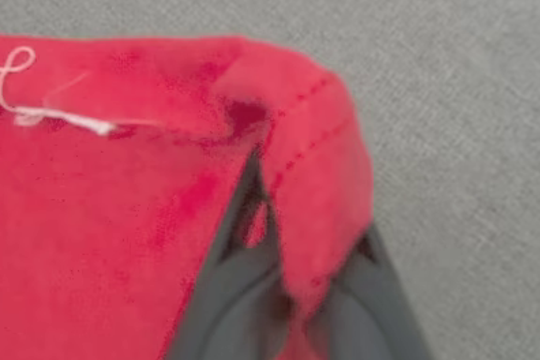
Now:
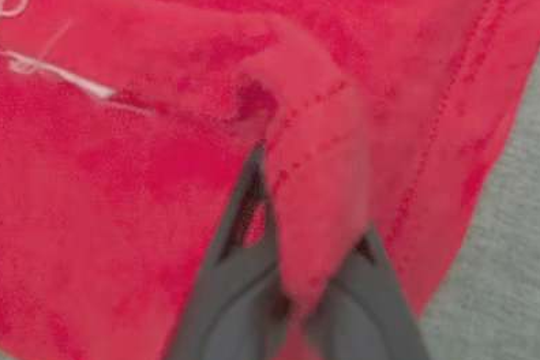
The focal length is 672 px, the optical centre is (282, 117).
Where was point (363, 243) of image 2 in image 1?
on the gripper
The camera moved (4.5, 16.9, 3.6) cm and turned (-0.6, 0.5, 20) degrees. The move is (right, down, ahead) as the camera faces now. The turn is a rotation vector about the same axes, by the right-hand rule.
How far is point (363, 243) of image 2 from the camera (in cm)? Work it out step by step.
Match in image 1: it moves with the camera, so can't triangulate
Depth by eye ≈ 8.4 cm
